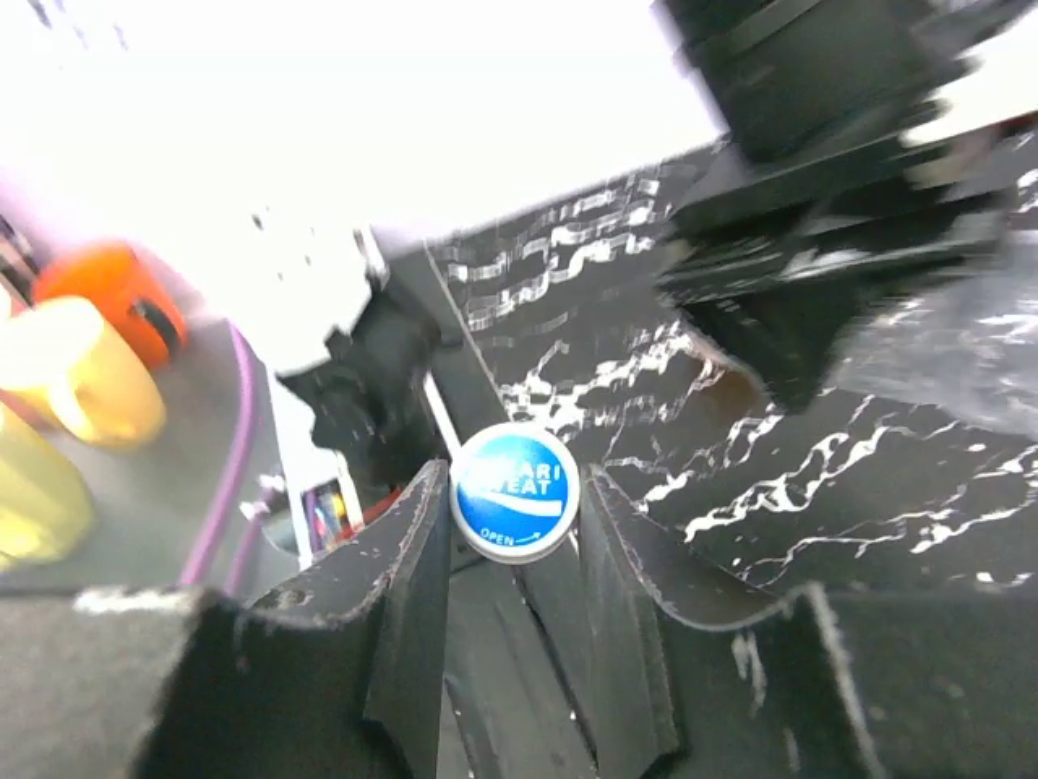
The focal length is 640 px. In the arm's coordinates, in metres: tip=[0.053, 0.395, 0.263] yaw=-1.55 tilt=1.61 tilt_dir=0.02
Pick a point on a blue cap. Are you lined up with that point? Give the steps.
Blue cap: at (513, 471)
Going straight down, the gripper lands at: (517, 479)
Gap right in the image: about 0.001 m
Gap up in the image: about -0.005 m
Image right, in the arm's axes = (cos(yaw), sin(yaw)) = (cos(-1.55), sin(-1.55)) = (0.021, -1.000)
Image up, in the arm's axes = (-sin(yaw), cos(yaw)) = (1.000, 0.021)
Move = gap right * image right + gap up * image up = 0.001 * (0.021, -1.000) + (-0.005) * (1.000, 0.021) = (-0.005, -0.001) m
Goal = tip + move = (0.053, 0.395) + (-0.005, -0.001) = (0.048, 0.394) m
Distance to move = sqrt((-0.005)^2 + (-0.001)^2) = 0.005 m
Lined up (within 0.02 m)? 0.005 < 0.02, so yes
